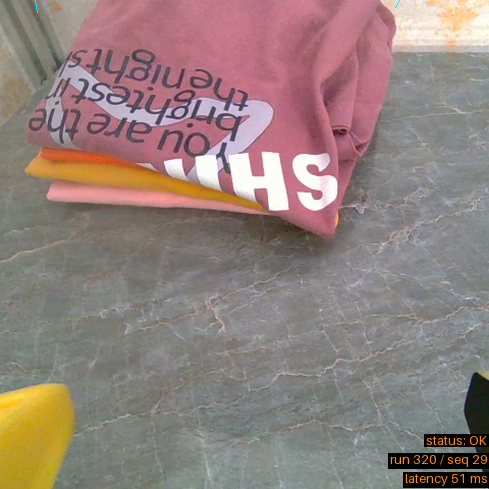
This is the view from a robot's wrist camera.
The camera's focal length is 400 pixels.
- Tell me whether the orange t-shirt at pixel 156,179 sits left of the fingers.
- yep
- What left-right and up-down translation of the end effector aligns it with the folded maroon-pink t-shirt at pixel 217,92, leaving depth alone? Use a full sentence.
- For the TCP to aim directly at the folded maroon-pink t-shirt at pixel 217,92, the required in-plane correction is 1.1 inches to the left and 2.1 inches up.
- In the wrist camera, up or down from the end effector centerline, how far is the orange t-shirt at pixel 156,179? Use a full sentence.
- In the end effector frame, the vertical misalignment between the approach axis and the orange t-shirt at pixel 156,179 is 0.3 inches up.
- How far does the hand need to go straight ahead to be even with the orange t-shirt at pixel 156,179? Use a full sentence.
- Only counting the approach direction, the orange t-shirt at pixel 156,179 is forward of the fingertip plane by 5.8 inches.
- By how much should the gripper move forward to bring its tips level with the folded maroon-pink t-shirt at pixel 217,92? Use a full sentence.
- Along the gripper's pointing direction, the folded maroon-pink t-shirt at pixel 217,92 lies ahead of the fingertips by 6.5 inches.
